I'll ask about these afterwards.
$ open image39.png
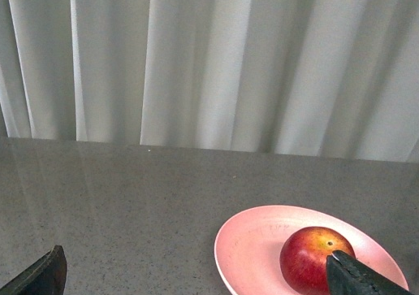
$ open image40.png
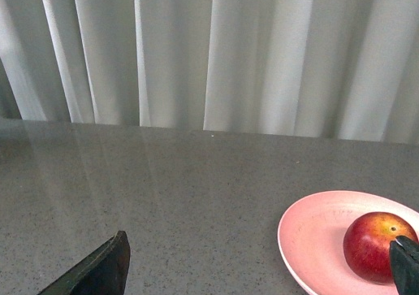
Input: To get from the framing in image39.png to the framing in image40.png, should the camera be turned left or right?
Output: left
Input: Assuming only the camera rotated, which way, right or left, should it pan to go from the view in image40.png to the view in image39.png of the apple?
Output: right
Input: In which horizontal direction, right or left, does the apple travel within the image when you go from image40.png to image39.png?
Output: left
